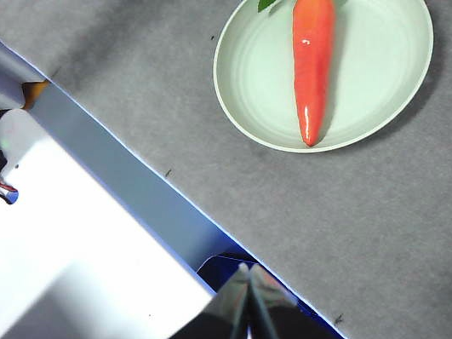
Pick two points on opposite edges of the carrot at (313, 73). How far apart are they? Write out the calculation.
Actual size ~ 3.3 cm
Endpoints: (293, 73), (328, 73)
Size in pixels = 328 - 293 = 35 px
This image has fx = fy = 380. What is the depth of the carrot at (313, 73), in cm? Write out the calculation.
Depth = focal length * actual size / size in pixels = 380 * 3.3 / 35 = 35.8 cm
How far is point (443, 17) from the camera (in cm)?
35.1
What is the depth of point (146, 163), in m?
0.409
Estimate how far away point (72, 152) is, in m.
0.447
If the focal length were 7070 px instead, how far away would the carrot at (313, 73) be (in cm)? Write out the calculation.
Depth = focal length * actual size / size in pixels = 7070 * 3.3 / 35 = 666.6 cm
